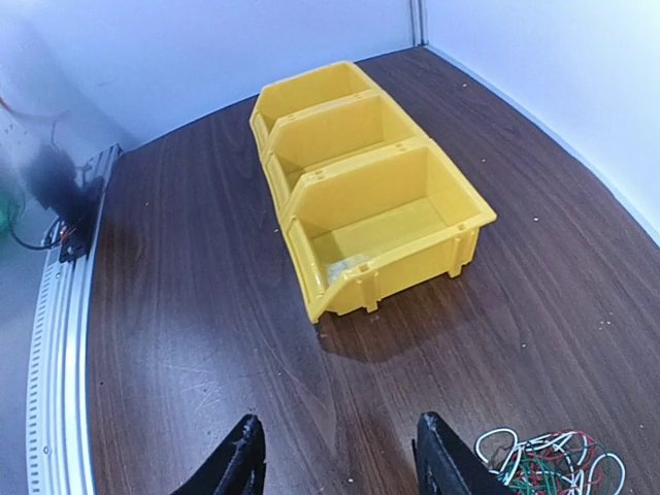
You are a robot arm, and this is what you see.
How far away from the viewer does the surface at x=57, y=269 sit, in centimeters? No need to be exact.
About 45 centimeters from the camera.
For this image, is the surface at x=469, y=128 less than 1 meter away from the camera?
Yes
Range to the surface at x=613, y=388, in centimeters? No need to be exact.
It's 23 centimeters away.
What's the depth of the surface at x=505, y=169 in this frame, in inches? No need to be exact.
16 inches, roughly.
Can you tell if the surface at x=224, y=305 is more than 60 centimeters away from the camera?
No
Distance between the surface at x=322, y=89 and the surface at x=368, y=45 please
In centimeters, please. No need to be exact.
They're about 29 centimeters apart.
